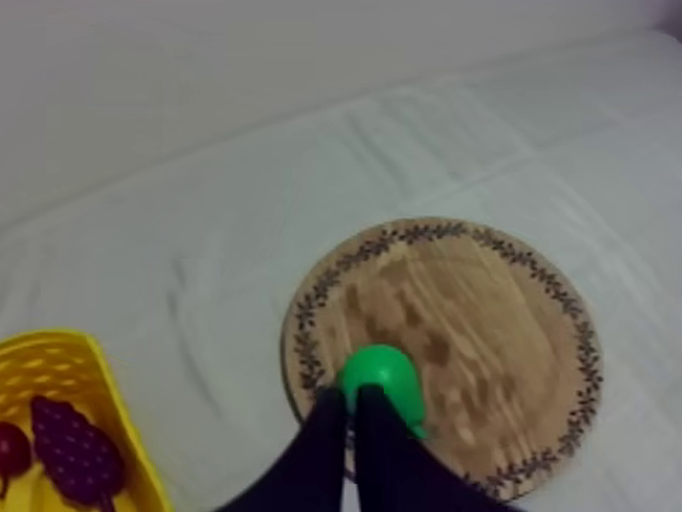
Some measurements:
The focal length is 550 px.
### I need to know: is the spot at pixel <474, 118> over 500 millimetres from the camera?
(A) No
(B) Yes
(B) Yes

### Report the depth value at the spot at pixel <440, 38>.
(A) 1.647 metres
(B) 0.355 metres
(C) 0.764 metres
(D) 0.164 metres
(C) 0.764 metres

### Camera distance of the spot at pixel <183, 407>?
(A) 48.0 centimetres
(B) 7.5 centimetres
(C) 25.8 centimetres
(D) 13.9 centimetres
(A) 48.0 centimetres

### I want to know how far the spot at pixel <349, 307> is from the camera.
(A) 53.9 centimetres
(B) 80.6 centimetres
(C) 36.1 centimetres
(A) 53.9 centimetres

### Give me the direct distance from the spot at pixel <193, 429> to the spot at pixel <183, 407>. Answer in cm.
2.5 centimetres

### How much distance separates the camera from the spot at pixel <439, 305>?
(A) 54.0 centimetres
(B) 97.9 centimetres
(A) 54.0 centimetres

